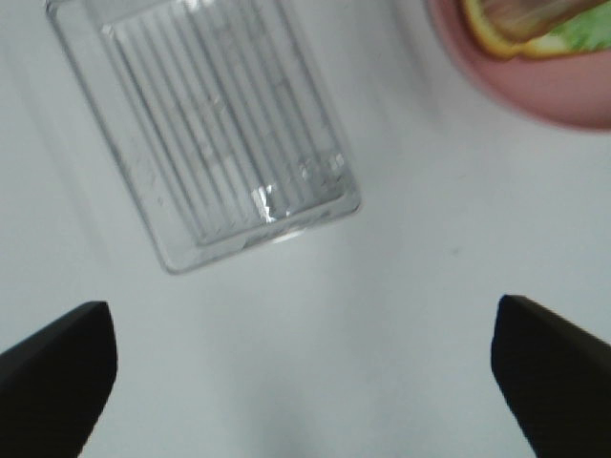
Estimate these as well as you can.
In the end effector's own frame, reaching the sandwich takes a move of 14 centimetres to the right, 7 centimetres up and 21 centimetres forward.
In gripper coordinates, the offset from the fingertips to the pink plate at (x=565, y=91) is 17 centimetres to the right, 3 centimetres up and 21 centimetres forward.
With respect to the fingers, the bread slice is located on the right.
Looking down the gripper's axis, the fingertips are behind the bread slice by 20 centimetres.
